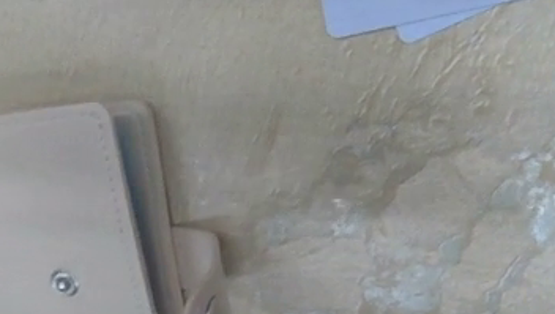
(1) Say the depth of pixel (521, 155). A rough figure will do. Answer in a sentence.
Solution: Relative to the camera, pixel (521, 155) sits at a depth of 19 centimeters.
(2) Compute the depth of pixel (546, 7) in camera coordinates. A rough figure will do. Answer in a sentence.
Solution: By my estimate, pixel (546, 7) is 18 centimeters from the camera.
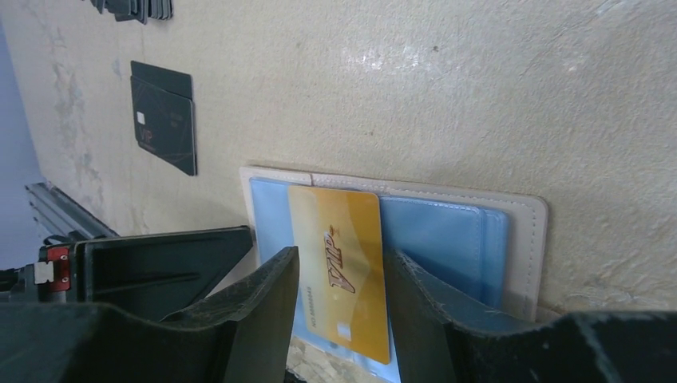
(3) Say the depth of pixel (414, 140). A rough figure will do. Answer in a sentence.
Solution: Relative to the camera, pixel (414, 140) sits at a depth of 14 centimeters.
(4) Compute the depth of the gold card at (335, 227) in camera coordinates. A rough figure will do. Answer in a sentence.
Solution: By my estimate, the gold card at (335, 227) is 16 centimeters from the camera.
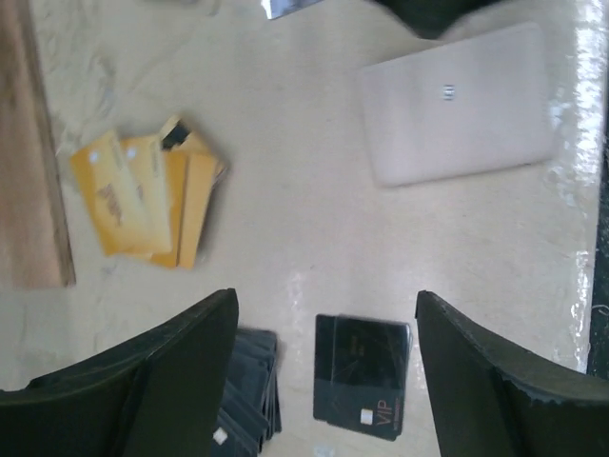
(5) Say the depth of the black VIP card at (361, 371). A rough figure will do. Answer in a sentence.
Solution: Relative to the camera, the black VIP card at (361, 371) sits at a depth of 30 centimeters.
(6) Compute the depth of the orange cards at (142, 200) in camera coordinates. A rough figure will do. Answer in a sentence.
Solution: By my estimate, the orange cards at (142, 200) are 32 centimeters from the camera.
